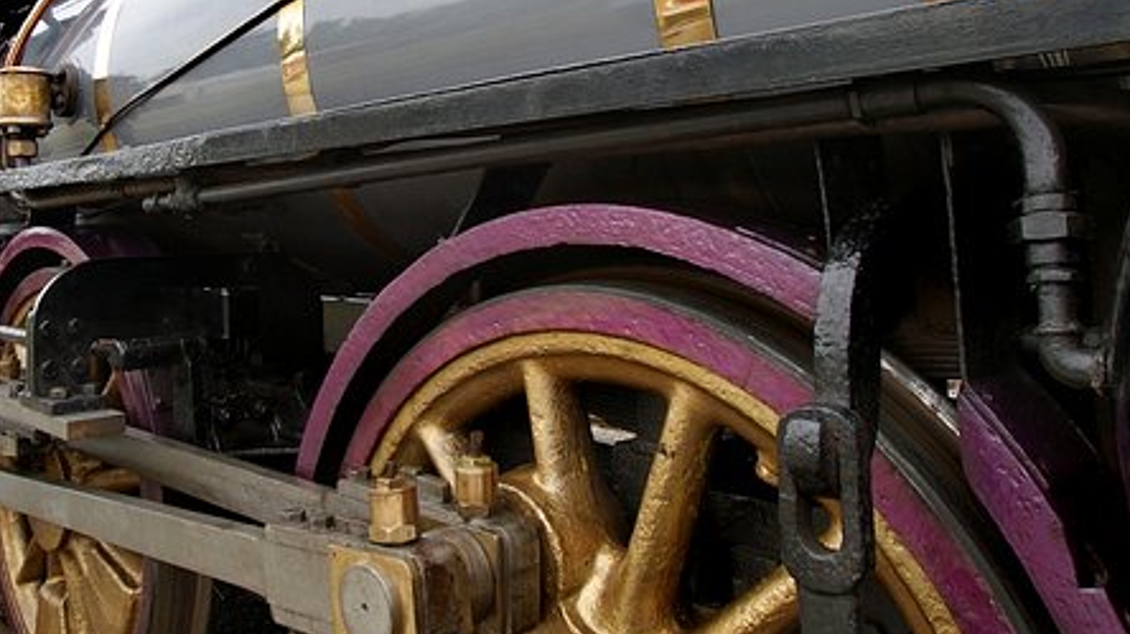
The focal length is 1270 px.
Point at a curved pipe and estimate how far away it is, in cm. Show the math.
Pixel: (1039, 227)
Edges: (986, 82), (1095, 388)
Size in pixels = √((1095 − 986)² + (388 − 82)²) = 325 px
Physical size ≈ 37.2 cm
Distance = focal length × physical size ÷ size in pixels = 1270 × 37.2 ÷ 325 = 145.4 cm
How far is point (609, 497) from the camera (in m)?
2.187
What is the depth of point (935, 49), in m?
1.498
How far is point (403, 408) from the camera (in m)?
2.348
